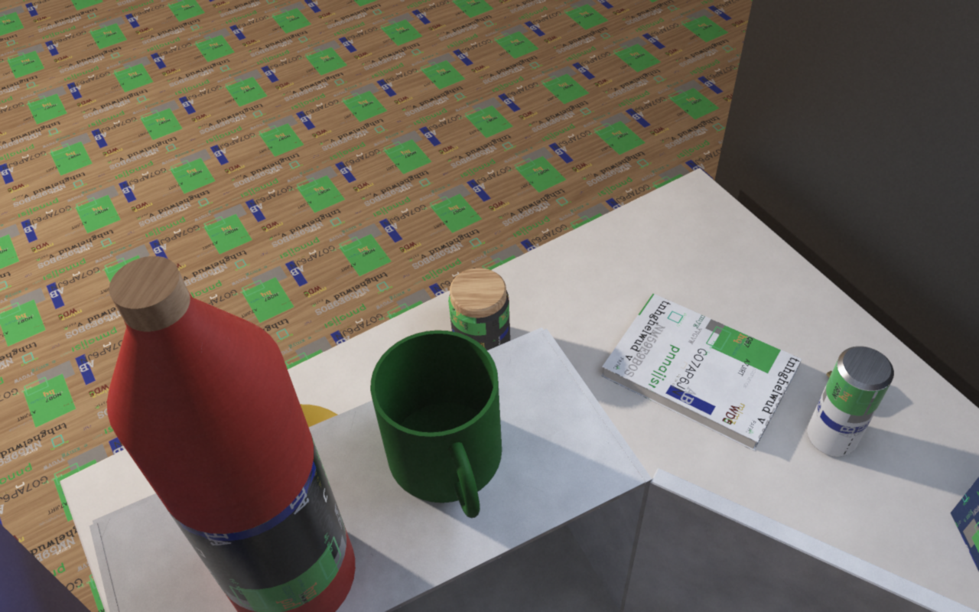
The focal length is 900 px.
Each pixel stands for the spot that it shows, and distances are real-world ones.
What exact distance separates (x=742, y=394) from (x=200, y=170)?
1752mm

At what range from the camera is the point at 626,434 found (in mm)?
994

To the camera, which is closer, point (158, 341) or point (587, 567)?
point (158, 341)

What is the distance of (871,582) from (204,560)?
0.435 m

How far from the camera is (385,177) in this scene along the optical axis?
2.299 meters

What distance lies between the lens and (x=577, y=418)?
0.702m

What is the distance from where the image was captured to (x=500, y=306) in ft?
3.264

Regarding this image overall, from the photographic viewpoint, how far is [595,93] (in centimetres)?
247.9

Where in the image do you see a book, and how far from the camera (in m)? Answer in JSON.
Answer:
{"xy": [702, 370], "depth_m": 1.020}

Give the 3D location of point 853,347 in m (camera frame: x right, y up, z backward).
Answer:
(0.360, -0.041, -0.894)

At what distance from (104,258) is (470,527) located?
178.1cm

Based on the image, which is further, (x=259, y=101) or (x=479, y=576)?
(x=259, y=101)

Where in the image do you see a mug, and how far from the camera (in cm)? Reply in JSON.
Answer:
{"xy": [438, 401], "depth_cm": 70.9}

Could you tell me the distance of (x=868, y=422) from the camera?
36.24 inches

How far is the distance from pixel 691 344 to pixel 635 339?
0.064 m

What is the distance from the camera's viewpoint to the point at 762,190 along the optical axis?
1237 mm

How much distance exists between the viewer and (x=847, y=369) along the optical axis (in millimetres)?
876

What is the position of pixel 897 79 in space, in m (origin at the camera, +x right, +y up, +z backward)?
(0.433, 0.241, -0.959)

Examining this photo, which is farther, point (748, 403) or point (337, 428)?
point (748, 403)
